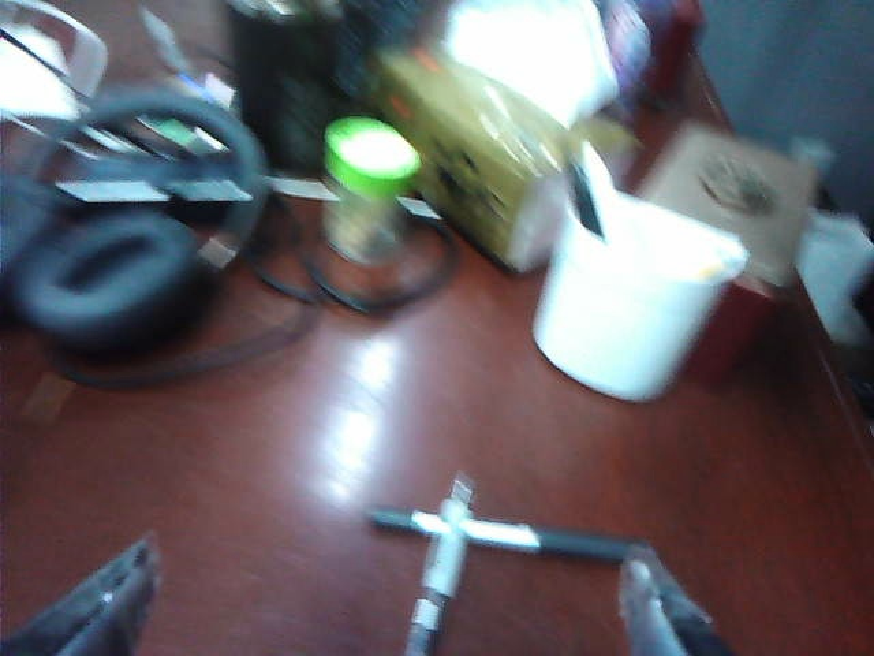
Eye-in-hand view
From where the picture was taken, the headphones at <111, 280> is about 328 mm away.
With the gripper as reference, the headphones at <111, 280> sits to the left.
